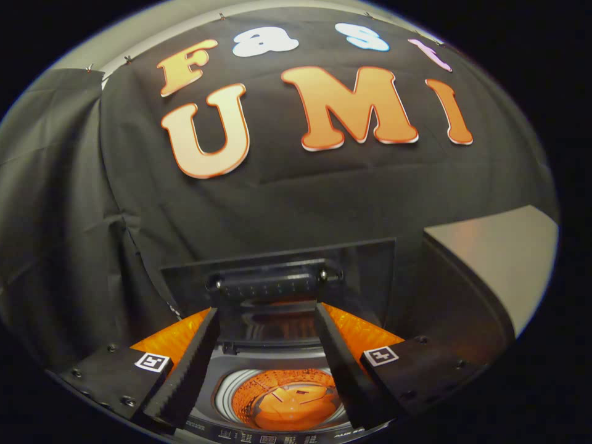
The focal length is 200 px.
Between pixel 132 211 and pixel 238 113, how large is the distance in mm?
532

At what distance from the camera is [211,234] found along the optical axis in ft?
2.03

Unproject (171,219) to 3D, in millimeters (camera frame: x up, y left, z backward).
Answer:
(13, 441, -622)

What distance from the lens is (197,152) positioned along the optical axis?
52.9 cm

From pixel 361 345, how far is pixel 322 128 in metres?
0.53

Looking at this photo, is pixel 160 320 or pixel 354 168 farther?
pixel 160 320

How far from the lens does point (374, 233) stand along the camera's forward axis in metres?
0.56

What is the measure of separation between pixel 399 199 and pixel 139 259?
0.90 meters

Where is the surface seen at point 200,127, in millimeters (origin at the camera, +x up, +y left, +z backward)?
(337, 277, -506)

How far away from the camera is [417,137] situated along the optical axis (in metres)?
0.47

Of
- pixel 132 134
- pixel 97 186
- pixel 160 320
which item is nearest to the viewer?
pixel 97 186

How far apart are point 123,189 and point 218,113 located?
0.46 m

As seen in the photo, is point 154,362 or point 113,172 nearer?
point 154,362

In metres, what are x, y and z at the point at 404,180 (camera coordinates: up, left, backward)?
(0.134, -0.311, -0.507)

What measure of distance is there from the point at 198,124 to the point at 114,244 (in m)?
0.55

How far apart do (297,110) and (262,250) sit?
48.2 cm

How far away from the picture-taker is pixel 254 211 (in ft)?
1.88

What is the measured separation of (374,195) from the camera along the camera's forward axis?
52.6 centimetres

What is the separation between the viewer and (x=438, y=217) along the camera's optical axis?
531 mm

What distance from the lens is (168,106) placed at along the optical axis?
1.618 feet

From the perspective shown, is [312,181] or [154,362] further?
[312,181]

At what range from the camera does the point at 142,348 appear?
0.06 m

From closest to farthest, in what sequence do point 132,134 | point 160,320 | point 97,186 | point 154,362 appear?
point 154,362
point 97,186
point 132,134
point 160,320
